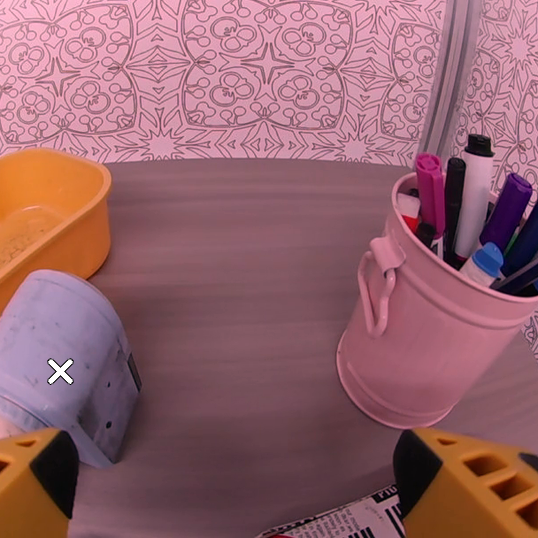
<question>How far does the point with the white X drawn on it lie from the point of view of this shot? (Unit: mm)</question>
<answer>121</answer>
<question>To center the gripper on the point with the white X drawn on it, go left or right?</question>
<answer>left</answer>
